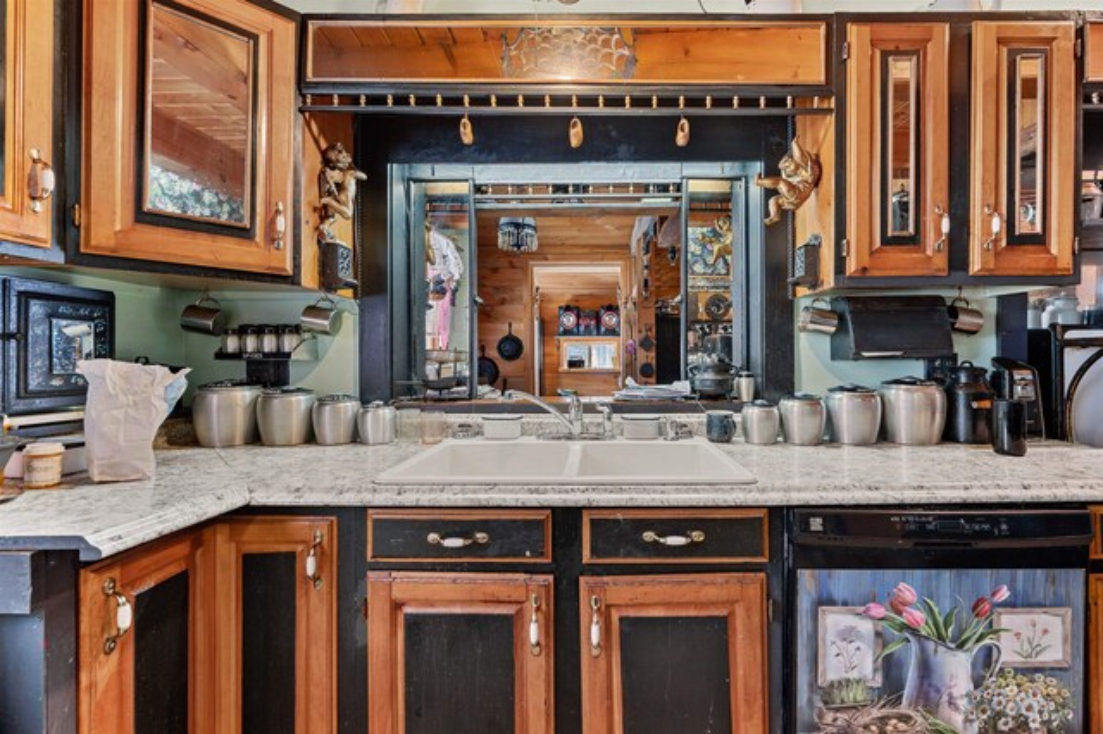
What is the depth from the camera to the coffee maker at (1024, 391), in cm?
178.9
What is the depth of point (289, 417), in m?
1.795
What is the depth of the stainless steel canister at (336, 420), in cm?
182.1
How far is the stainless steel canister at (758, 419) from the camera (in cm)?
179.7
